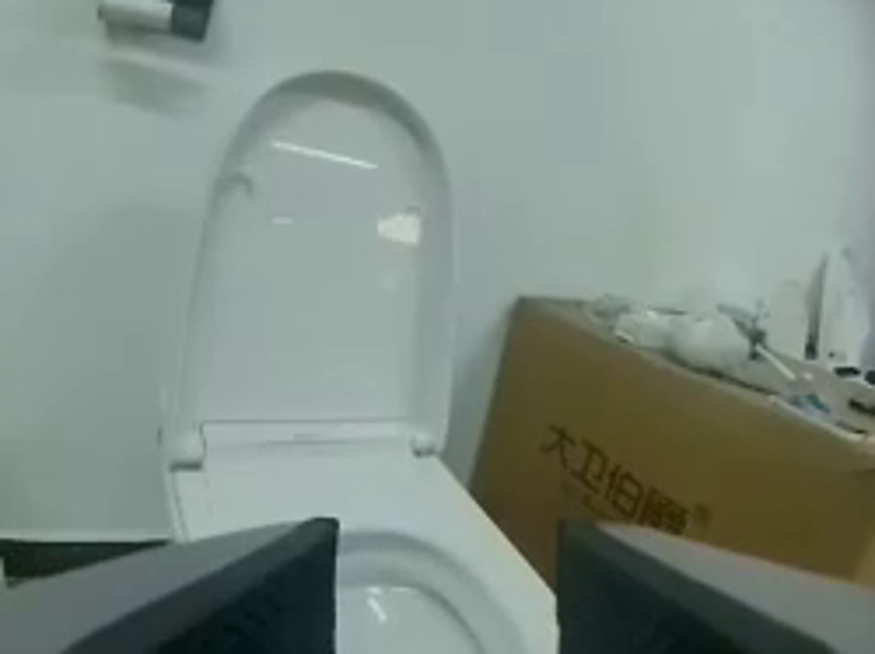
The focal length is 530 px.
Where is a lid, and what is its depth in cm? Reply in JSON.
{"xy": [320, 278], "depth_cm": 71.2}
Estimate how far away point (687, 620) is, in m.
0.07
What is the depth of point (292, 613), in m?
0.10
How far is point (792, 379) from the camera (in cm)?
88.3
